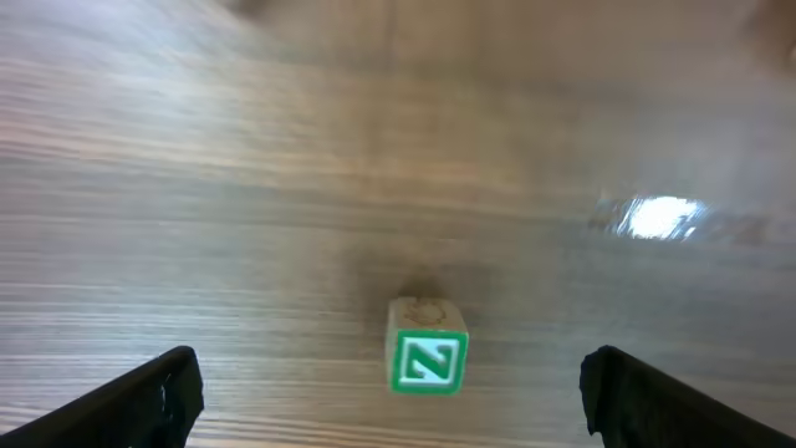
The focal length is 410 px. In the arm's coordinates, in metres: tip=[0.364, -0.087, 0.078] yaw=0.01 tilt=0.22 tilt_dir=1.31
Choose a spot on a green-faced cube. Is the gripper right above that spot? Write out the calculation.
Green-faced cube: pixel (427, 330)
Where the gripper would land: (385, 252)
Gap right in the image ≈ 0.016 m
Gap up in the image ≈ -0.024 m
Image right, in the arm's axes = (cos(yaw), sin(yaw)) = (cos(0.01), sin(0.01)) = (1.000, 0.010)
Image up, in the arm's axes = (-sin(yaw), cos(yaw)) = (-0.010, 1.000)
Move = gap right × image right + gap up × image up = 0.016 × (1.000, 0.010) + (-0.024) × (-0.010, 1.000) = (0.016, -0.024) m
Goal = tip + move = (0.364, -0.087) + (0.016, -0.024) = (0.380, -0.111) m
Distance to move = √(0.016² + (-0.024)²) = 0.029 m
Lined up (within 0.02 m)? 0.029 ≥ 0.02, so no
